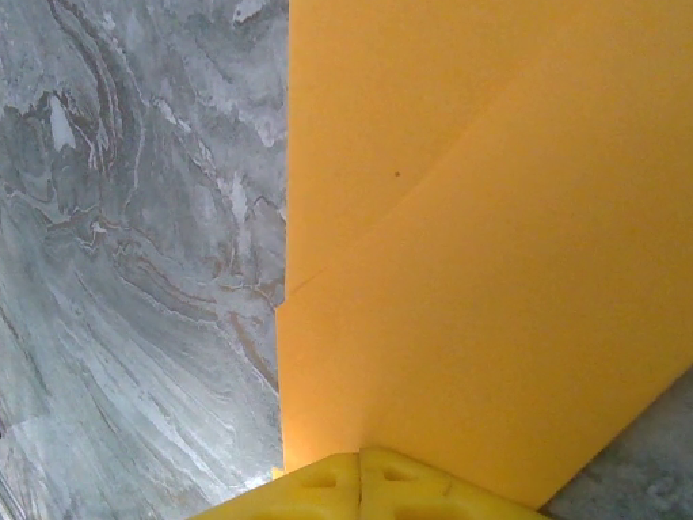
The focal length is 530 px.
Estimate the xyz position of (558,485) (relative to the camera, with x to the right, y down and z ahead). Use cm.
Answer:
(2.7, 2.9, 6.5)

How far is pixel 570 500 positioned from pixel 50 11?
0.184 m

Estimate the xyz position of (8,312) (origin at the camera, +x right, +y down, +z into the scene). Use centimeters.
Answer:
(-19.8, 3.1, 31.1)

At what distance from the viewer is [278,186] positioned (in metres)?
0.097

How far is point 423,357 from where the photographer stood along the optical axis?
7.6 cm

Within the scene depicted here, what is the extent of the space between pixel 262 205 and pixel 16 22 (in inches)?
5.85

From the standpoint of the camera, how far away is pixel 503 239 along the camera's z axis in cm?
6.4

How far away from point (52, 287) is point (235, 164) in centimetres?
16.4

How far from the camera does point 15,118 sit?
0.698ft

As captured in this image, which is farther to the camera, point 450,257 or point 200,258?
point 200,258

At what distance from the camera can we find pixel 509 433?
69mm

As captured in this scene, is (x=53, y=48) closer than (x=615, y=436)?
No

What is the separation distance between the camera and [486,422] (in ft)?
0.233

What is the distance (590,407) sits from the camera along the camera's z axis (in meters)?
0.060

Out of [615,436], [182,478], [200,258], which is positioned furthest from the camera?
[182,478]

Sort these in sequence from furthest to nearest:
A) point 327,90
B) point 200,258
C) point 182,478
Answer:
point 182,478 > point 200,258 > point 327,90

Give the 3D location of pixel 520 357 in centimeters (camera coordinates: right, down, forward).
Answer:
(2.2, 1.2, 6.6)

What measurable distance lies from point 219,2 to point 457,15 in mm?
54

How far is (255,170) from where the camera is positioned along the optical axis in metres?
0.101

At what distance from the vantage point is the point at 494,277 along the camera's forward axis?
6.6 cm

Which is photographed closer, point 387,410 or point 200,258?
point 387,410

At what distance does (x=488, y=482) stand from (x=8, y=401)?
1.394ft

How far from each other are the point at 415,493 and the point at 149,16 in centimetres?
11.1
